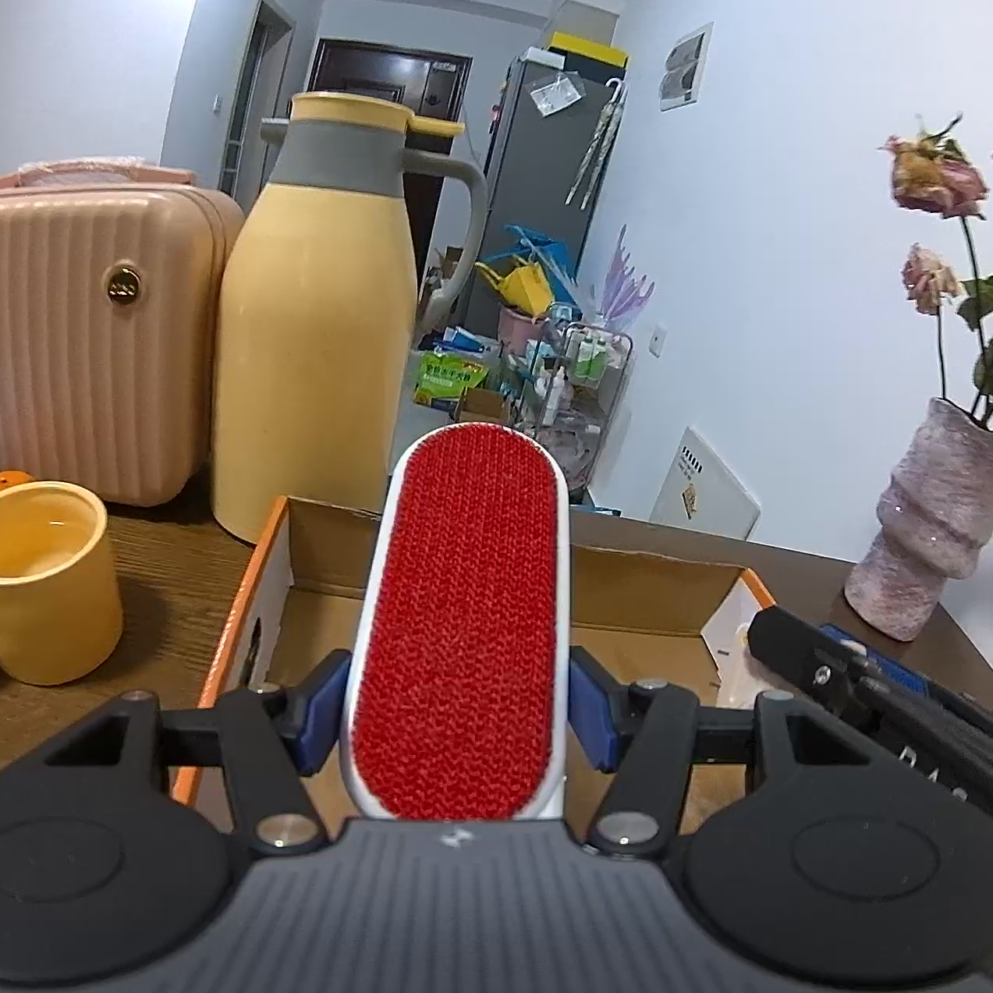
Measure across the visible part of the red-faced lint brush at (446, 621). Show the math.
Actual size ≈ 5.1 cm
Edge pixels: (360, 618), (569, 626)
Size in pixels = √((569 − 360)² + (626 − 618)²) = 209 px
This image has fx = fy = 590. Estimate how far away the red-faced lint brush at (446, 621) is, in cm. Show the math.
Depth = focal length × actual size ÷ size in pixels = 590 × 5.1 ÷ 209 = 14.4 cm
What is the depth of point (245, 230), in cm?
32.6
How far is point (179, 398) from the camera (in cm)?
35.9
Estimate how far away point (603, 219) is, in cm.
243.0
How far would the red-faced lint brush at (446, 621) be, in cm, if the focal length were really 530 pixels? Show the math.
Depth = focal length × actual size ÷ size in pixels = 530 × 5.1 ÷ 209 = 12.9 cm
